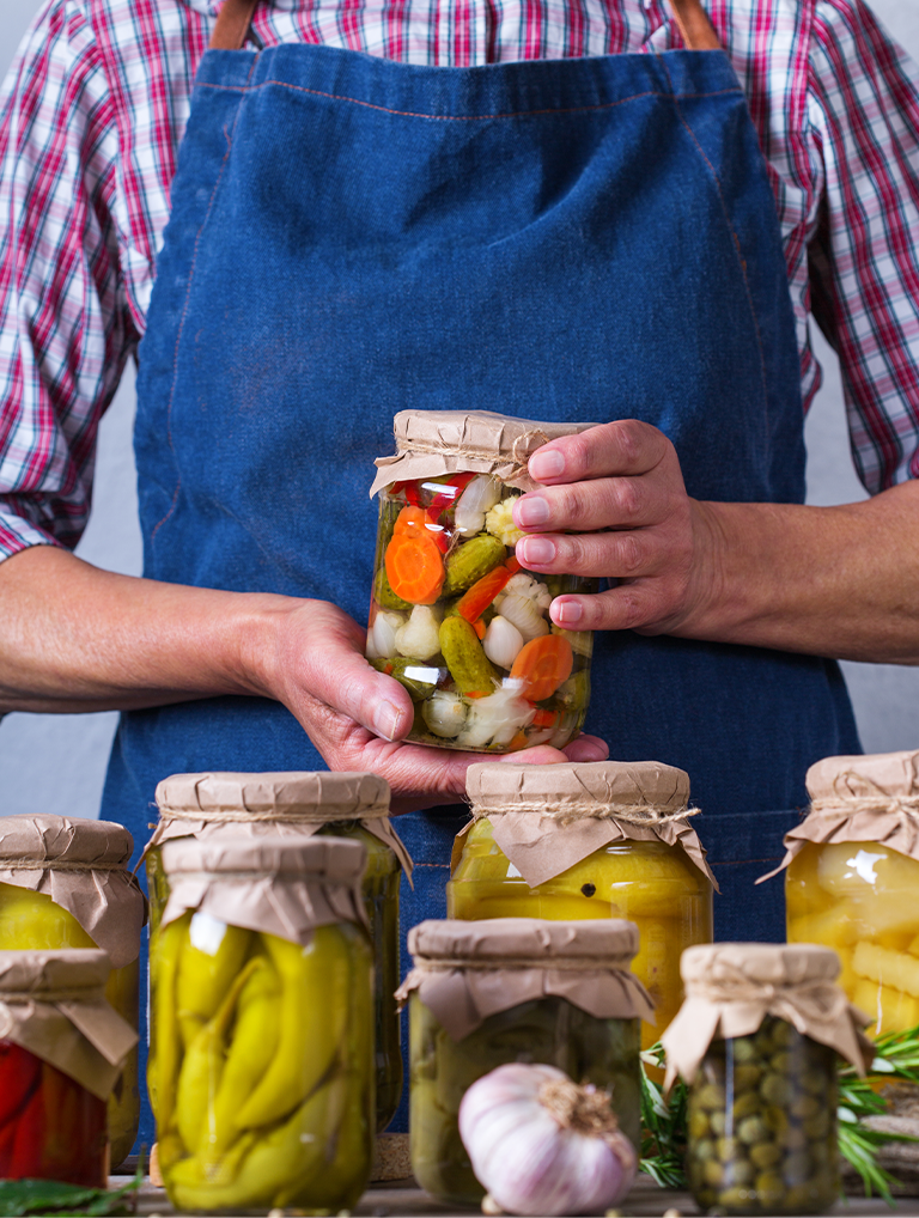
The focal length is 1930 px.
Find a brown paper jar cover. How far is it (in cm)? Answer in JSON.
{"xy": [275, 807], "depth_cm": 64.6}
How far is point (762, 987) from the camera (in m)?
0.581
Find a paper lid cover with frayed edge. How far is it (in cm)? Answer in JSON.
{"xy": [579, 812], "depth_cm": 68.9}
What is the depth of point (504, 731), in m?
0.814
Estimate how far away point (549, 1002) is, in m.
0.606
